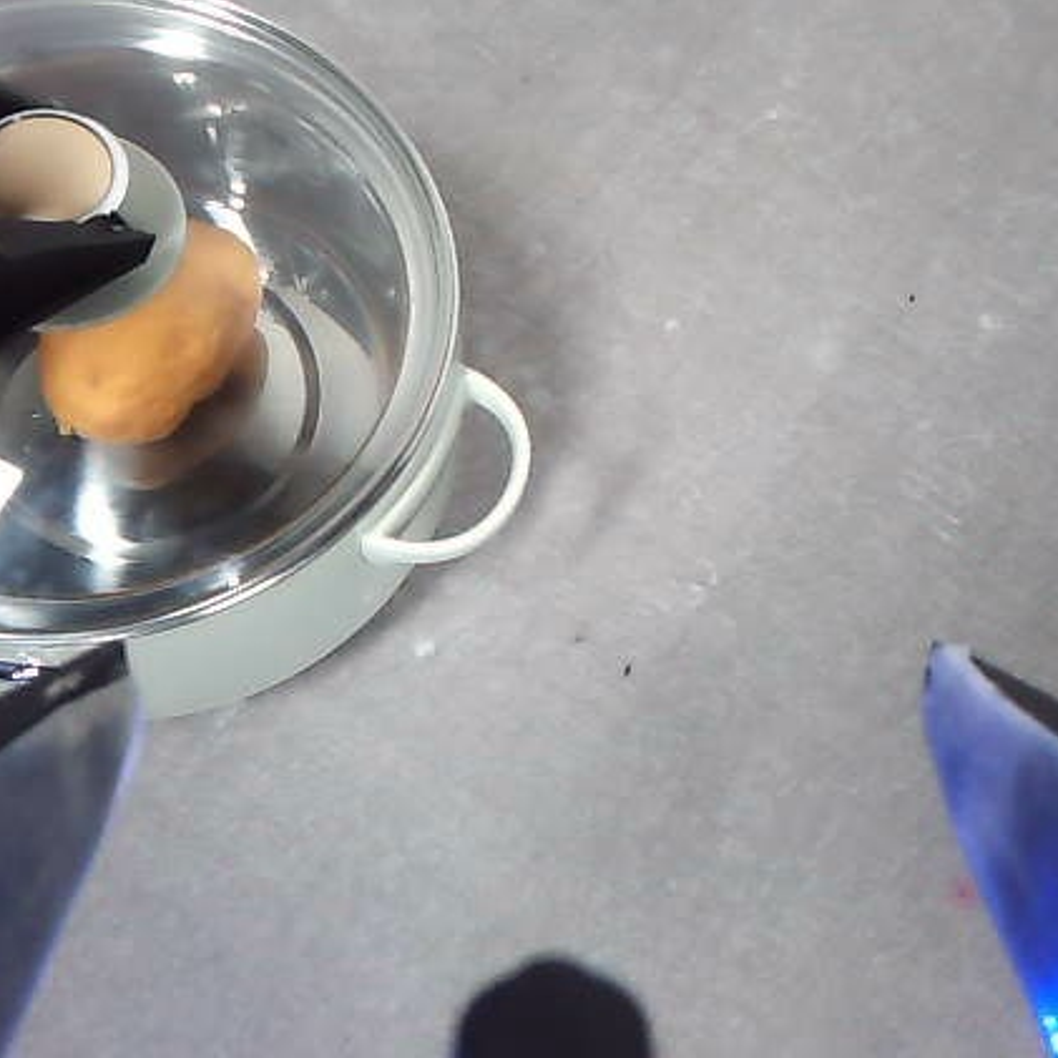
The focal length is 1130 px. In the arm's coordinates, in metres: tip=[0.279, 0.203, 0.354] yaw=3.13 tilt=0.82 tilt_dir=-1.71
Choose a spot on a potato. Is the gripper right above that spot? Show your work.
Potato: pixel (149, 350)
Spot straight below the gripper: (403, 887)
Offset right in the picture ≈ -0.104 m
Offset up in the picture ≈ 0.168 m
Picture right, in the arm's axes = (cos(yaw), sin(yaw)) = (cos(3.13), sin(3.13)) = (-1.000, 0.012)
Picture up, in the arm's axes = (-sin(yaw), cos(yaw)) = (-0.012, -1.000)
Move = offset right · picture right + offset up · picture up = -0.104 · (-1.000, 0.012) + 0.168 · (-0.012, -1.000) = (0.102, -0.169) m
Target = tip + move = (0.279, 0.203) + (0.102, -0.169) = (0.381, 0.034) m
Distance to move = √(0.102² + (-0.169)²) = 0.197 m
Lined up (within 0.02 m)? 0.197 ≥ 0.02, so no
